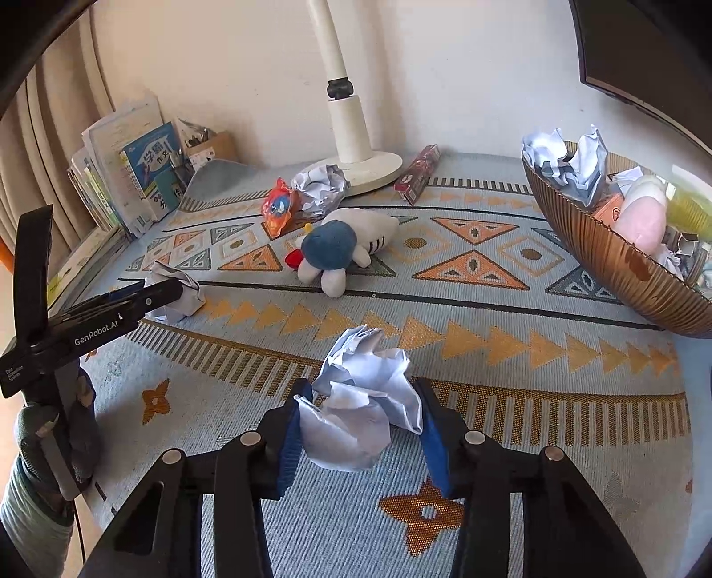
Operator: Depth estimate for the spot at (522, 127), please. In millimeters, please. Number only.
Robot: 279
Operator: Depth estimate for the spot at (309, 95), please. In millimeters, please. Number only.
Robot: 340
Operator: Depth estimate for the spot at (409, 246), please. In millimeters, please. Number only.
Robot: 219
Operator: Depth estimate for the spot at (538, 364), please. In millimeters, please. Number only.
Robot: 130
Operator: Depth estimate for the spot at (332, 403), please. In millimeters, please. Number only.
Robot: 100
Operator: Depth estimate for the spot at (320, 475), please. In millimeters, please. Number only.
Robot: 116
